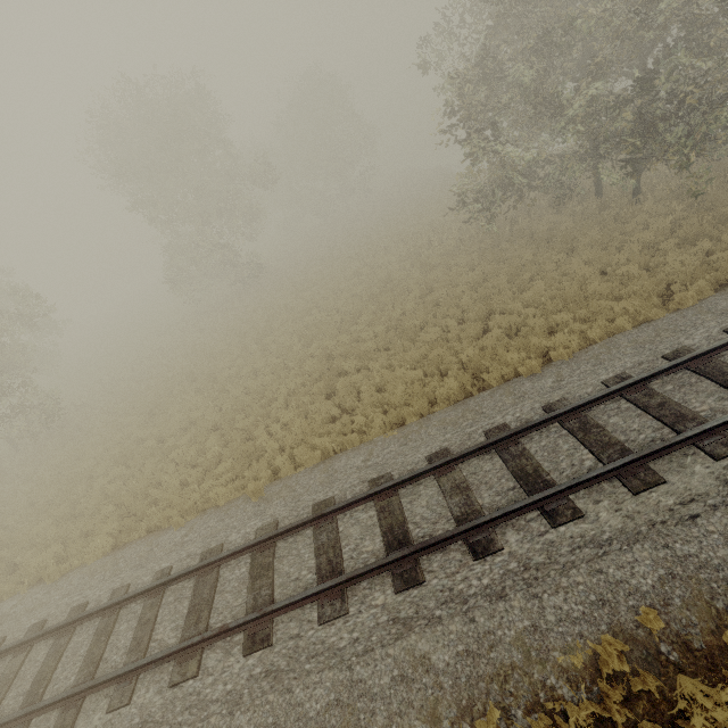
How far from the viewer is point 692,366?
7348 mm

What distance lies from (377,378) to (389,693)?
7.93 m

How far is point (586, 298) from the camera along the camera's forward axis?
11695 millimetres

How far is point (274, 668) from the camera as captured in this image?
229 inches

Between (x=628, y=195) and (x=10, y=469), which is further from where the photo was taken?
(x=10, y=469)

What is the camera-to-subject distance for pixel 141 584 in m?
8.26

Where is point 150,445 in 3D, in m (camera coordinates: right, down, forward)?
(-8.24, 3.14, 14.07)

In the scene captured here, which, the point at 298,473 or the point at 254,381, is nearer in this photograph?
the point at 298,473

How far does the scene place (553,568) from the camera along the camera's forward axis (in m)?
5.54

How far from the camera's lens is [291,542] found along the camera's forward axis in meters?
7.64

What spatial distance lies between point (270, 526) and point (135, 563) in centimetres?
395

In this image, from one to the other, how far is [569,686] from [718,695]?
59.1 inches

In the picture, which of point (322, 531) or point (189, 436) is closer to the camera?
point (322, 531)

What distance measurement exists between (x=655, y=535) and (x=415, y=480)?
12.9ft

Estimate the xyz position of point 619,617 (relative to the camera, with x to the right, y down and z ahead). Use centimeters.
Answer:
(340, 337, 484)

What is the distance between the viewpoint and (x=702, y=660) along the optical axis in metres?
4.48

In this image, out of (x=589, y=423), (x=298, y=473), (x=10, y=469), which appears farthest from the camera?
(x=10, y=469)

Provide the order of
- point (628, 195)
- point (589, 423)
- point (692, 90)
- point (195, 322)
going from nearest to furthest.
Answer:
point (589, 423)
point (692, 90)
point (628, 195)
point (195, 322)

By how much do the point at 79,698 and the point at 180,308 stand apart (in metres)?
33.9

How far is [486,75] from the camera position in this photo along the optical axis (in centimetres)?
1369

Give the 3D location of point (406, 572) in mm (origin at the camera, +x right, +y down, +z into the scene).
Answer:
(721, 3530, 6156)

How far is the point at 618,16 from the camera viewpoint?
397 inches

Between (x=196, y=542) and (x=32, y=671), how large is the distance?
3.61 meters
